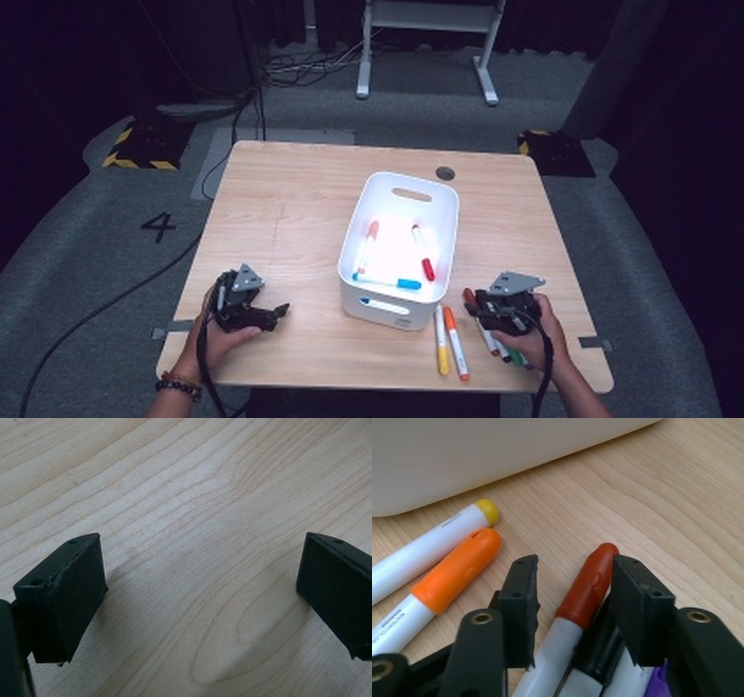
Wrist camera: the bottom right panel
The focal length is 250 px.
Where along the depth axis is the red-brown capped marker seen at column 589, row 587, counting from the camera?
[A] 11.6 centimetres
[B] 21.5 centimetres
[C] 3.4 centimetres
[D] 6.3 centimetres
[A]
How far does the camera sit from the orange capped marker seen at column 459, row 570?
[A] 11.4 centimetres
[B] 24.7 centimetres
[A]
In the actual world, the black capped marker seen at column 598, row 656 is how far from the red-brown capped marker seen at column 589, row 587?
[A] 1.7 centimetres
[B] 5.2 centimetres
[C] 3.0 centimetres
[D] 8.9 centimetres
[C]
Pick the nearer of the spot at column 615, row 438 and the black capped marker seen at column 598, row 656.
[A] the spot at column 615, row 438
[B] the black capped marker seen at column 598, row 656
[B]
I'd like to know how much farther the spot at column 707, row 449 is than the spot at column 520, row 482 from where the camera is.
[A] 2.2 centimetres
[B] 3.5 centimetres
[B]
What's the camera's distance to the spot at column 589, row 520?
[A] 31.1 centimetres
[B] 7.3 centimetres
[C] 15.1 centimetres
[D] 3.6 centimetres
[C]
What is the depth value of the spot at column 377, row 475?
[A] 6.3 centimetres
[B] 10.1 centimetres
[B]
